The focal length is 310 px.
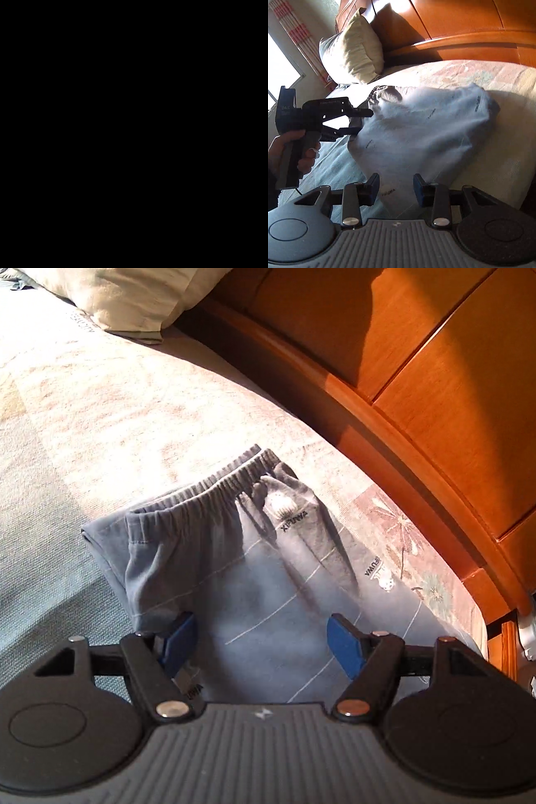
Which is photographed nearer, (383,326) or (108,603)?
(108,603)

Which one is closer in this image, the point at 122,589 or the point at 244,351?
the point at 122,589

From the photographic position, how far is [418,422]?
0.370m

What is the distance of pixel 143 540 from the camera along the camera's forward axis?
0.442 feet

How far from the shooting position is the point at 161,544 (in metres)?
0.139

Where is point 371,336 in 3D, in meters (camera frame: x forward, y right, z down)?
(0.347, 0.145, -0.280)

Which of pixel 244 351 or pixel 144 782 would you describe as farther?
pixel 244 351

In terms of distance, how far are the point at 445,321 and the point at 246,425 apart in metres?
0.312

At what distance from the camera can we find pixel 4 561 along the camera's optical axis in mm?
117

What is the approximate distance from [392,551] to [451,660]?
265 millimetres

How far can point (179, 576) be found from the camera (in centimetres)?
14.4

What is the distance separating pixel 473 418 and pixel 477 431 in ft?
0.064

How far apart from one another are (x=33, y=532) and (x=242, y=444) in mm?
214

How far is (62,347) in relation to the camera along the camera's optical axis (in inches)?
10.14

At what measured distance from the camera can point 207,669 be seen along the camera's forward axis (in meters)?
0.130

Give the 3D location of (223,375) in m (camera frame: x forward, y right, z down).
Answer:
(0.400, -0.064, -0.234)

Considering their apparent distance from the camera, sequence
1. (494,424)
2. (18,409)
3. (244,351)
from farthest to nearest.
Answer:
(244,351) > (494,424) > (18,409)

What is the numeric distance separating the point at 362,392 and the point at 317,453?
0.395 feet

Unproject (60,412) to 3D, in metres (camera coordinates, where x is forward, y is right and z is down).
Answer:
(0.199, -0.173, -0.106)

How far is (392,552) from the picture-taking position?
32.4 centimetres

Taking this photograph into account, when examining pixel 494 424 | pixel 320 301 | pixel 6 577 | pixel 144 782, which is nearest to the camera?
pixel 144 782

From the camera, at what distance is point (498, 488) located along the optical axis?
34.1cm

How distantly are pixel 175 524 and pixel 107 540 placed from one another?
1.36 inches
